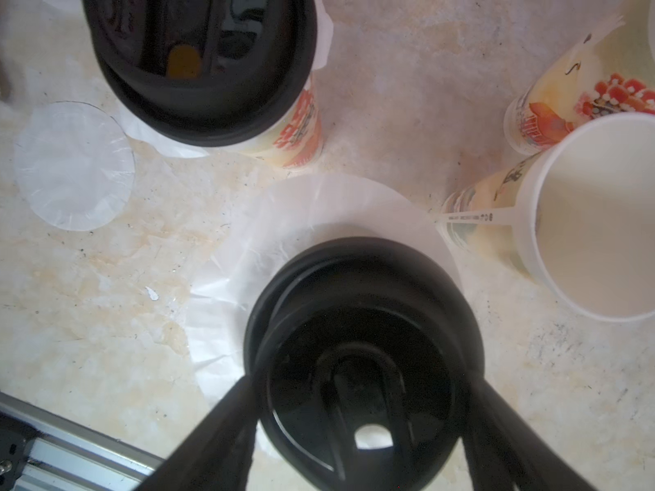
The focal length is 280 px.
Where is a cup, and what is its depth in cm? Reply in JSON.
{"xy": [641, 232], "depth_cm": 15.1}
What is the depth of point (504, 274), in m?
0.30
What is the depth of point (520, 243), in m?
0.14
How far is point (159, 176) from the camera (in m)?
0.28
